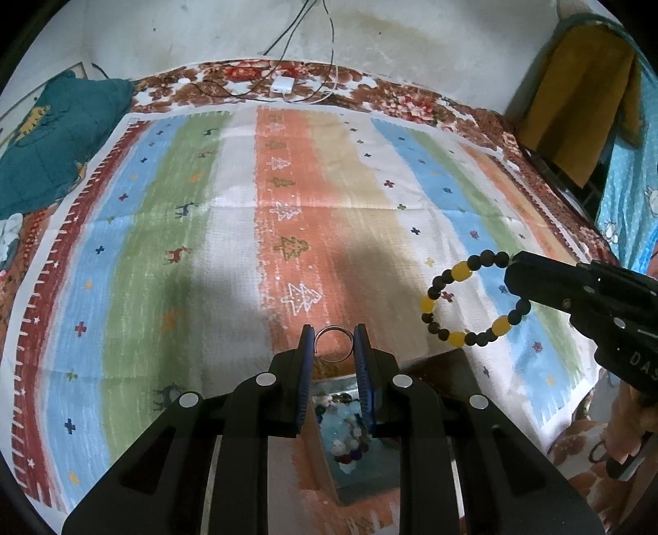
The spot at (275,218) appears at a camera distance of 0.324 m.
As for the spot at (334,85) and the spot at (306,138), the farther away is the spot at (334,85).
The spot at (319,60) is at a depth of 0.709 m.
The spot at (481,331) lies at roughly 0.277 m from the camera.
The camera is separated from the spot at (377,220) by 0.365 m.
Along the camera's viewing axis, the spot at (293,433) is 0.065 m out.
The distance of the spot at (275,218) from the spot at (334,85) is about 0.684 m.
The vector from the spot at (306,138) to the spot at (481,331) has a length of 0.474 m.
